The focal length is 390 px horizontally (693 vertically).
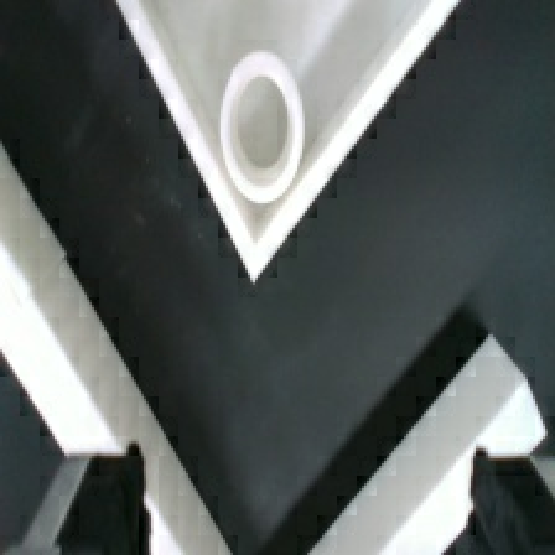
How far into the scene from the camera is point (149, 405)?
0.201 meters

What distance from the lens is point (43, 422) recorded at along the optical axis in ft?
0.660

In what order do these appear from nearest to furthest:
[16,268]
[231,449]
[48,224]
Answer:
[16,268], [48,224], [231,449]

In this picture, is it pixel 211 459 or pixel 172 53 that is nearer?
pixel 172 53

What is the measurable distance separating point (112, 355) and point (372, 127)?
136 millimetres

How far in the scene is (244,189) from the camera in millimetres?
154

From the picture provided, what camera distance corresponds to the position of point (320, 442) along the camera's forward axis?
0.211 metres

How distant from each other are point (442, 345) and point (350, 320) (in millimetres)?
49

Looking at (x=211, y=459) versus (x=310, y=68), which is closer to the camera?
(x=310, y=68)

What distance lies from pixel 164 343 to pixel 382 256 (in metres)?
0.112

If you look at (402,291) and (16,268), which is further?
(402,291)

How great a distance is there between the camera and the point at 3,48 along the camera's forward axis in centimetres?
17.0

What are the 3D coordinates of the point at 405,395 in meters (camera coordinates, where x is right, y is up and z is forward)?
(0.065, -0.036, 0.207)

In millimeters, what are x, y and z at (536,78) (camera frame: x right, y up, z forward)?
(119, 51, 183)

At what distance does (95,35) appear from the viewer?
171mm

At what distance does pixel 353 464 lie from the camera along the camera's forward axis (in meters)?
0.213

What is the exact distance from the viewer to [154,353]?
0.647 feet

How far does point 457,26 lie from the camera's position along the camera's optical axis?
178mm

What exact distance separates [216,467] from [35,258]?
103mm

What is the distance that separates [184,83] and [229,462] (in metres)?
0.113

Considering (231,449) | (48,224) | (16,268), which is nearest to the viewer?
(16,268)

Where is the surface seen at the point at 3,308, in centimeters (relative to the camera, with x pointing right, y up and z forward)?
(-11.6, -0.8, 16.3)

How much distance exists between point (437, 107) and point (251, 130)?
0.087 m
